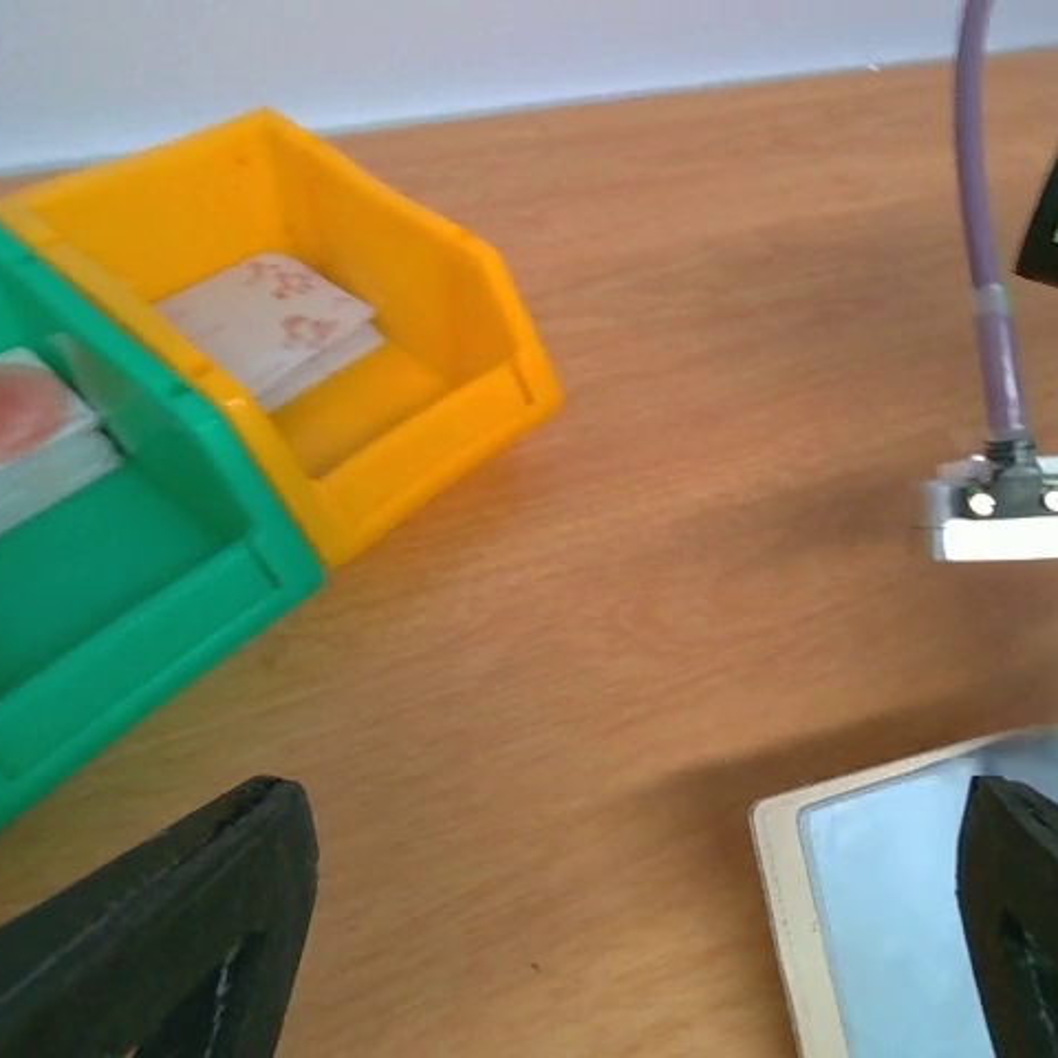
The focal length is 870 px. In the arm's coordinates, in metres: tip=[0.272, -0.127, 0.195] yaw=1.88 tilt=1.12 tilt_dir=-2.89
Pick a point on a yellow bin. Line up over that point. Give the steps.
Yellow bin: at (139, 225)
Going straight down, the gripper lands at: (554, 1050)
Error right in the picture ≈ -0.189 m
Error up in the picture ≈ 0.272 m
Picture right, in the arm's axes = (cos(yaw), sin(yaw)) = (cos(1.88), sin(1.88)) = (-0.304, 0.953)
Picture up, in the arm's axes = (-sin(yaw), cos(yaw)) = (-0.953, -0.304)
Move = error right · picture right + error up · picture up = -0.189 · (-0.304, 0.953) + 0.272 · (-0.953, -0.304) = (-0.202, -0.263) m
New position = tip + move = (0.272, -0.127) + (-0.202, -0.263) = (0.070, -0.390) m
Length of the move = √((-0.202)² + (-0.263)²) = 0.332 m
Lined up already (within 0.02 m)? 0.332 ≥ 0.02, so no
